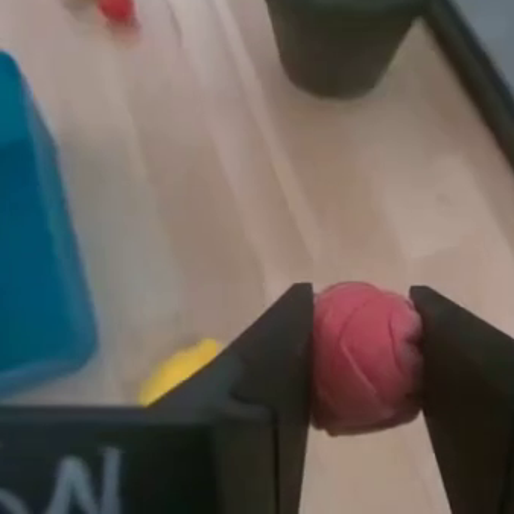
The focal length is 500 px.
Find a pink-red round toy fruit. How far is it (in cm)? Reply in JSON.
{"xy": [362, 353], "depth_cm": 8.8}
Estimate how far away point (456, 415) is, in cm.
7.9
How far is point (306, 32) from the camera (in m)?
0.303
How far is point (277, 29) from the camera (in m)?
0.329
